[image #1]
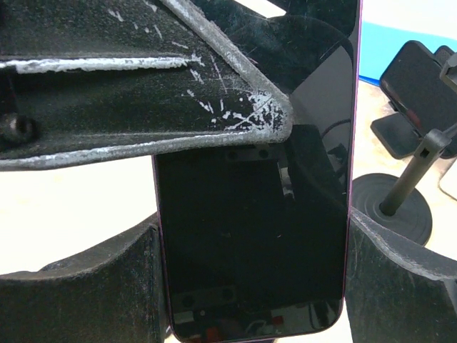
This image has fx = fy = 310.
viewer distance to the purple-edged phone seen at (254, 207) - 11.3 cm
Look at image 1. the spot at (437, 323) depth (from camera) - 5.8 cm
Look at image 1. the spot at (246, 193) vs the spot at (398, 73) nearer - The spot at (246, 193)
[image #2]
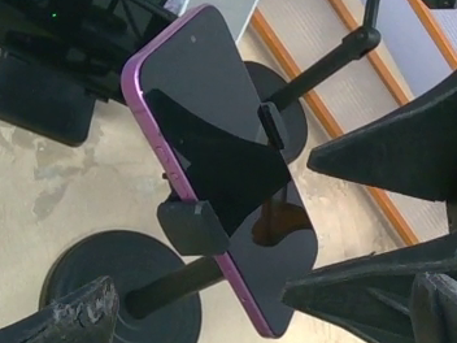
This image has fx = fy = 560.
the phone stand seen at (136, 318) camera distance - 37.6 cm
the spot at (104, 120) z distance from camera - 44.7 cm
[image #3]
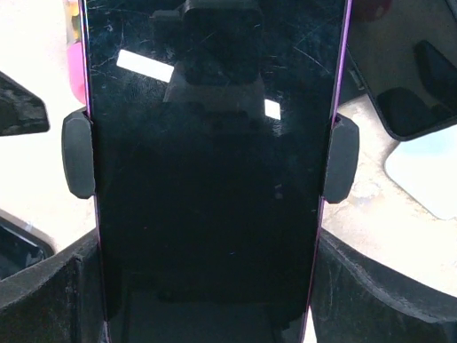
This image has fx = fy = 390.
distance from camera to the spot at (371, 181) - 30.2 cm
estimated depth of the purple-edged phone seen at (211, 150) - 11.2 cm
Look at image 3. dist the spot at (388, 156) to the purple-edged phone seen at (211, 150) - 23.1 cm
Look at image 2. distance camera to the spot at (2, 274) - 35.7 cm
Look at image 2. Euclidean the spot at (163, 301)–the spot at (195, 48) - 17.5 cm
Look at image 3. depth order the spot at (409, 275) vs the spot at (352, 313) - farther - The spot at (409, 275)
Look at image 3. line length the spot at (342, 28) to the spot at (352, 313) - 7.3 cm
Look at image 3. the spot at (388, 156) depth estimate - 30.4 cm
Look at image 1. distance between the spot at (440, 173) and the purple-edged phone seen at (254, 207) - 38.4 cm
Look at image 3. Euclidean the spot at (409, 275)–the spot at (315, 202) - 22.1 cm
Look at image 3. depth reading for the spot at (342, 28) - 10.5 cm
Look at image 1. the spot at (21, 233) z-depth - 40.0 cm
